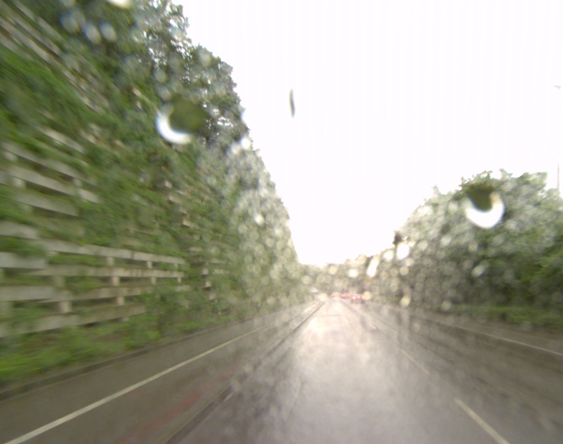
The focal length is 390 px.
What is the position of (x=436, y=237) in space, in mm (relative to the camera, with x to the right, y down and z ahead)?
(9303, 863, 21990)

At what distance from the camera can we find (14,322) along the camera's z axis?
731cm

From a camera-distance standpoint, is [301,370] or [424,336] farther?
[424,336]

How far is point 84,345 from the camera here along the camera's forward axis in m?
7.68

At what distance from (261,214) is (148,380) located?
45.9 m

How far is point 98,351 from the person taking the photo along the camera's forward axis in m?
7.69

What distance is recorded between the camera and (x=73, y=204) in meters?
11.7

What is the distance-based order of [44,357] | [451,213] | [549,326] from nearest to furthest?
[44,357], [549,326], [451,213]

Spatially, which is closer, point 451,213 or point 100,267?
point 100,267

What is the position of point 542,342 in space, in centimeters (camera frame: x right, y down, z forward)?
(728, 327, 935)

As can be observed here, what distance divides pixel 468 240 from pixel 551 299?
5.91 meters

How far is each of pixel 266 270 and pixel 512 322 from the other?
22.2 metres

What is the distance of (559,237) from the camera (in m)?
11.3

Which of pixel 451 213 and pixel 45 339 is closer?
pixel 45 339

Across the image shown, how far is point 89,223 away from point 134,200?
365 cm

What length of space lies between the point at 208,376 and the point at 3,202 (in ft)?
16.8

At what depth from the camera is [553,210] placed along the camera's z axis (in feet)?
39.4

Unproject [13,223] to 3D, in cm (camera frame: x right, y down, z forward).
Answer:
(-476, 13, 801)

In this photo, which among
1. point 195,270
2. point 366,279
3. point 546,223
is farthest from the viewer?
point 366,279

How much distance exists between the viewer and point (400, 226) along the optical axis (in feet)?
115

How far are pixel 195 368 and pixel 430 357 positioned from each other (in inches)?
206

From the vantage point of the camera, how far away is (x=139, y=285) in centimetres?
1381

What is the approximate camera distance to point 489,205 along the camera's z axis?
1754cm
